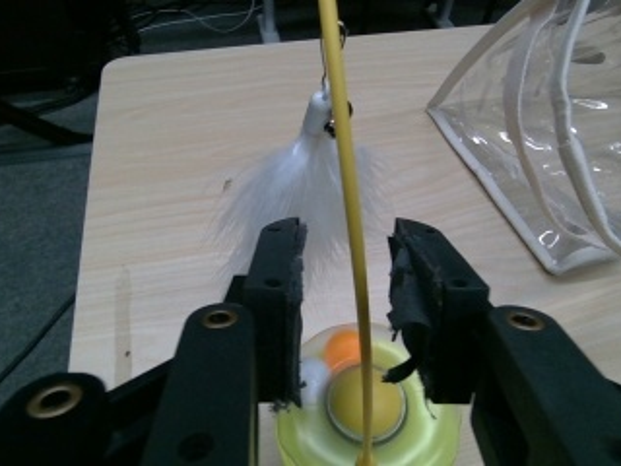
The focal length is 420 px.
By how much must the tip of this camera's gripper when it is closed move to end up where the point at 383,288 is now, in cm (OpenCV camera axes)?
(4.1, 3.1, 18.1)

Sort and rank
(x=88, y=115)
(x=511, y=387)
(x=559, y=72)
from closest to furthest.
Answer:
(x=511, y=387) → (x=559, y=72) → (x=88, y=115)

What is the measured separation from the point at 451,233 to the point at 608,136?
0.215 metres

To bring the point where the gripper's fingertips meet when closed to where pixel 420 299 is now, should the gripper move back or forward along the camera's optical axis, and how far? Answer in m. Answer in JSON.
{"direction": "back", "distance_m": 0.029}

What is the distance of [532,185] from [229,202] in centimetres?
21.6

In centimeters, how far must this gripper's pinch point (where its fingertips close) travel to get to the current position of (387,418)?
10.5

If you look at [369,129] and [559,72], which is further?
[369,129]

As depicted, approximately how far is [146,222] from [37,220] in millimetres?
995

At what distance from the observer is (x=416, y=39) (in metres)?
0.508

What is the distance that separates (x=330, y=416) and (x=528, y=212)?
0.242 metres

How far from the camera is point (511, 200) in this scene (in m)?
0.343

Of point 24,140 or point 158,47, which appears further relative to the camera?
point 158,47

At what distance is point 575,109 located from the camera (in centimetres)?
42.5

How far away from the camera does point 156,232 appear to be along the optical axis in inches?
12.52

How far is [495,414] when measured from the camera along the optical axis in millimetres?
71

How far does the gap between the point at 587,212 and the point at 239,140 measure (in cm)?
28.0

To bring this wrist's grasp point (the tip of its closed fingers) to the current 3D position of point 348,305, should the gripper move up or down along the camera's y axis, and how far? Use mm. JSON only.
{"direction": "down", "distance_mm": 42}

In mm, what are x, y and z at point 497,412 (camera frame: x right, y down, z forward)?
(32, 30, 71)

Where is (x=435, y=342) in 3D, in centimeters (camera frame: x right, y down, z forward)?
(2.3, 2.0, 7.8)

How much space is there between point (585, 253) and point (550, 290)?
0.037 metres

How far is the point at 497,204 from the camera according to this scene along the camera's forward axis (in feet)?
1.122

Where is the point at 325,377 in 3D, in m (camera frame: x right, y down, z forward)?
(0.007, 0.069, 0.201)

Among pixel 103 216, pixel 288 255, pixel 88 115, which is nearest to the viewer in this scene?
pixel 288 255

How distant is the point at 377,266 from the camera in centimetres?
30.5

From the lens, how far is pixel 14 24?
1246mm

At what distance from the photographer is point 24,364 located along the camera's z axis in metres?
0.882

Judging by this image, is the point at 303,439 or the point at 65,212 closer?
the point at 303,439
